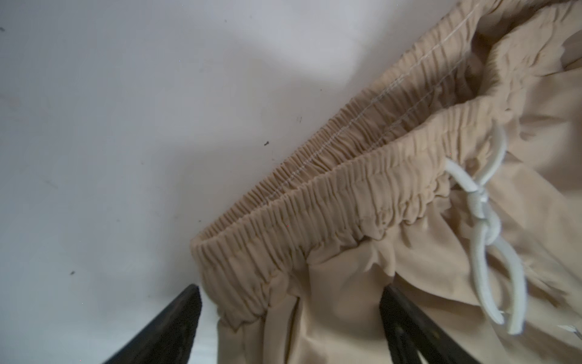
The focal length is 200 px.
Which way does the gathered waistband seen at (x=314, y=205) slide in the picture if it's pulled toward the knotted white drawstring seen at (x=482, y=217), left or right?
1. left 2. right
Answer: 2.
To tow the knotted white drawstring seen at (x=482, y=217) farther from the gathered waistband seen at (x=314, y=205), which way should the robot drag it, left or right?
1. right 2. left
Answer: 1.
